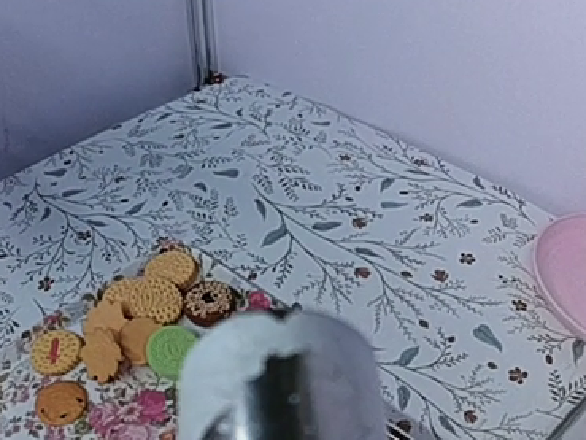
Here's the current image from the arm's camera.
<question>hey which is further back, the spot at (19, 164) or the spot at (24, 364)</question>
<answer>spot at (19, 164)</answer>
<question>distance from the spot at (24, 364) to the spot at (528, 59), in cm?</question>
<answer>57.3</answer>
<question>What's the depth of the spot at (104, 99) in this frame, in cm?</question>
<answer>78.9</answer>
